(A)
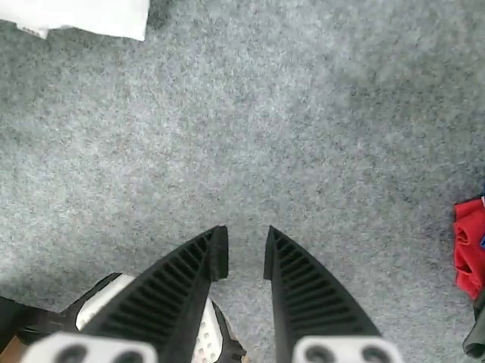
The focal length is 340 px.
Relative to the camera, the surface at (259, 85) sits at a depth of nineteen centimetres.
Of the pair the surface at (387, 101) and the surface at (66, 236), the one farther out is the surface at (66, 236).
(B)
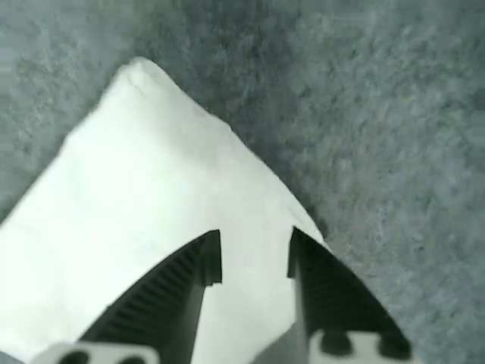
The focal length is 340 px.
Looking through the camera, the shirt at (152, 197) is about nineteen centimetres away.
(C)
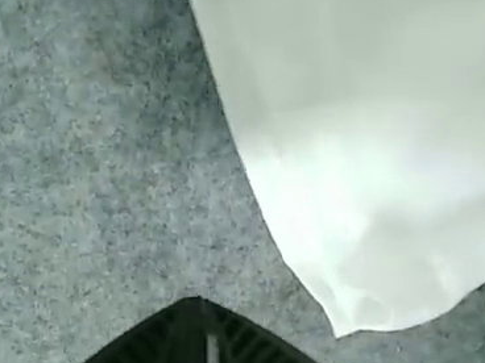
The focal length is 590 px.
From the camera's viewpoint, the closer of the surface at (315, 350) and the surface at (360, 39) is the surface at (360, 39).
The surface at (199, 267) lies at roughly seventeen centimetres from the camera.
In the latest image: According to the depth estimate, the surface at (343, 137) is sixteen centimetres from the camera.
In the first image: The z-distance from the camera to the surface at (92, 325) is eight centimetres.
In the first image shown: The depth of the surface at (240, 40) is eighteen centimetres.
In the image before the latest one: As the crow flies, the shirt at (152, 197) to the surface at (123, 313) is eleven centimetres.
